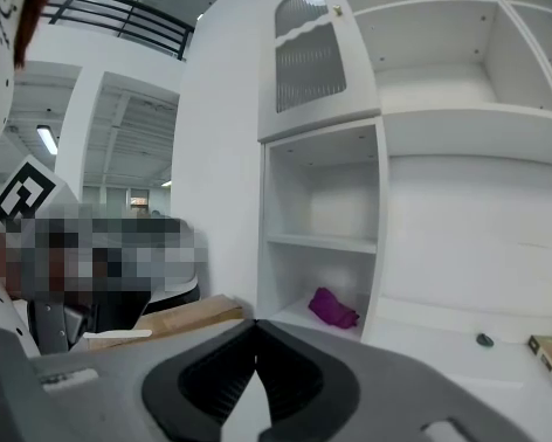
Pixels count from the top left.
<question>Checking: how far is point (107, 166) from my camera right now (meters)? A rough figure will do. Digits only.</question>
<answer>2.99</answer>
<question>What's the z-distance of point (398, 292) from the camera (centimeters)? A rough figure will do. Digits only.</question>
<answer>46</answer>
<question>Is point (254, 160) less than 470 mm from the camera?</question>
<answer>no</answer>
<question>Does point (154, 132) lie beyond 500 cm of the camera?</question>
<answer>no</answer>
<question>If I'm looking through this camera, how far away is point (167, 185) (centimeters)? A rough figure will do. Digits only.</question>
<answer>464</answer>
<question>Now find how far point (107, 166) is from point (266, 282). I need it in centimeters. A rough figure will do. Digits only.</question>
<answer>485</answer>
